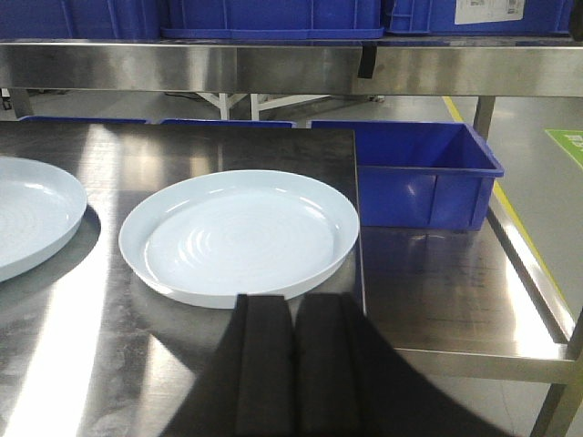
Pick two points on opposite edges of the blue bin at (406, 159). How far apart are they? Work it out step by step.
Real size ≈ 25.4 cm
Opposite edges: (405, 226), (407, 122)
Size in pixels = sqrt((407 - 405)^2 + (226 - 122)^2) = 104 px
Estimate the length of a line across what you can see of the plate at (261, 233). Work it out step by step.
Real size ≈ 17.7 cm
Opposite edges: (123, 256), (357, 218)
Size in pixels = sqrt((357 - 123)^2 + (256 - 218)^2) = 237 px
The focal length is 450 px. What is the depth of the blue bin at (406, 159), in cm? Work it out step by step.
Depth = focal length * real size / size in pixels = 450 * 25.4 / 104 = 109.9 cm
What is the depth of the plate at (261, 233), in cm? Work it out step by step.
Depth = focal length * real size / size in pixels = 450 * 17.7 / 237 = 33.6 cm
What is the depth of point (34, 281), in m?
0.323
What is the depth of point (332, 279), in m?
0.318
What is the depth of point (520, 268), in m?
0.932
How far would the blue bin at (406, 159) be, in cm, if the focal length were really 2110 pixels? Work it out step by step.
Depth = focal length * real size / size in pixels = 2110 * 25.4 / 104 = 515.3 cm
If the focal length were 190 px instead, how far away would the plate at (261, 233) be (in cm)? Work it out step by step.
Depth = focal length * real size / size in pixels = 190 * 17.7 / 237 = 14.2 cm
